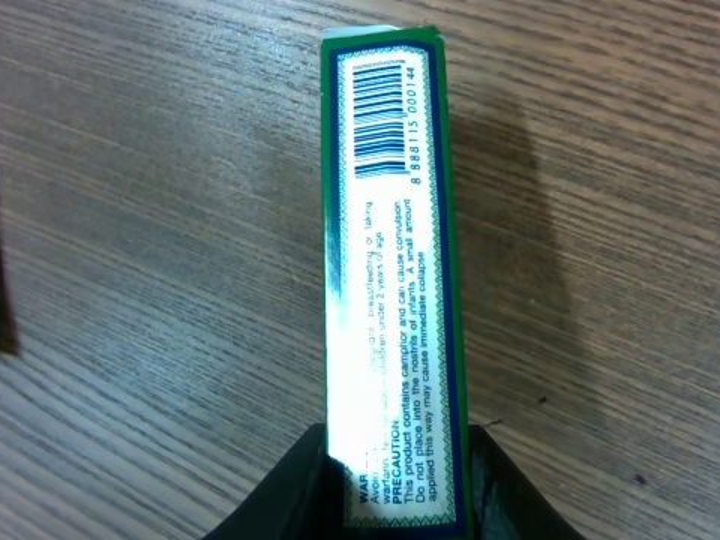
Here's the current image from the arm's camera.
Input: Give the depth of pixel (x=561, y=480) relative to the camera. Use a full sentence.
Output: The camera's distance to pixel (x=561, y=480) comes out to 0.122 m.
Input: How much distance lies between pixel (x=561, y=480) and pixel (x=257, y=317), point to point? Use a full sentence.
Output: Between pixel (x=561, y=480) and pixel (x=257, y=317), the distance is 0.096 m.
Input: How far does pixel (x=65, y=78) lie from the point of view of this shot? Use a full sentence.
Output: Pixel (x=65, y=78) is at a depth of 0.164 m.
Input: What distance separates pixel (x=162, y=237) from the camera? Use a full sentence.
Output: From the viewpoint of this photo, pixel (x=162, y=237) is 0.157 m away.
